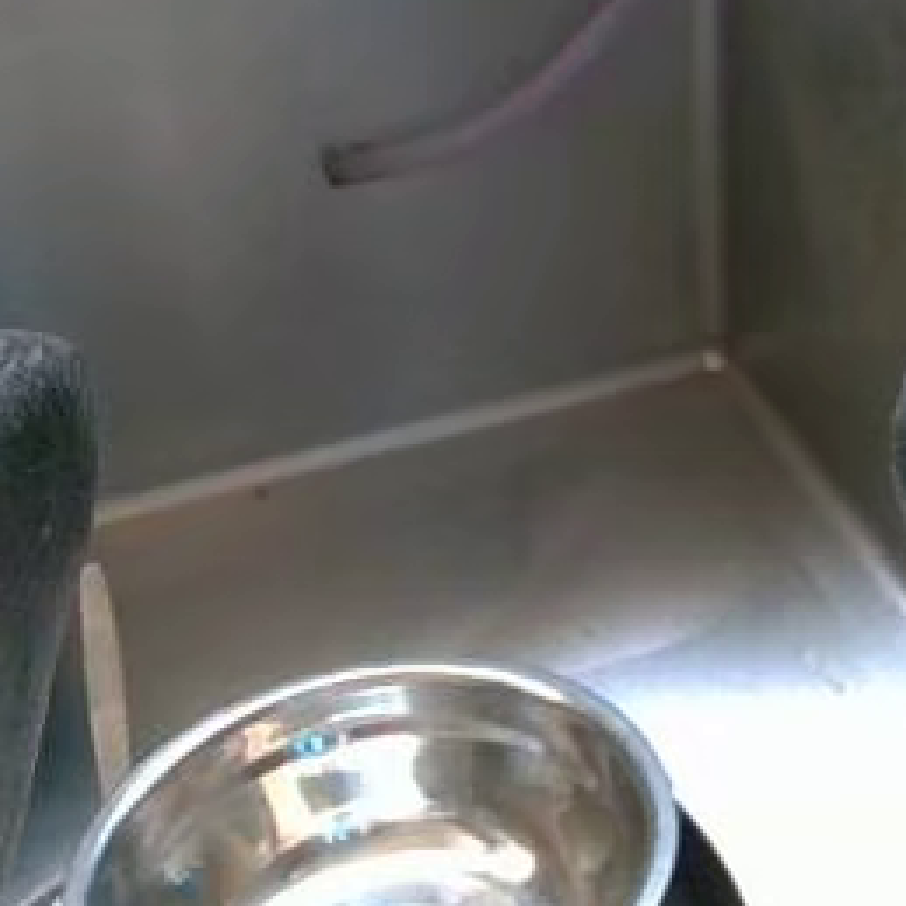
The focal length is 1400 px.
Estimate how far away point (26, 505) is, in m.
0.087
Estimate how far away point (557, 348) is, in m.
0.534
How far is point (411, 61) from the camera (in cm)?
46.9
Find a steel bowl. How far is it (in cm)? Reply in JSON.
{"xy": [358, 897], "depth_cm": 36.8}
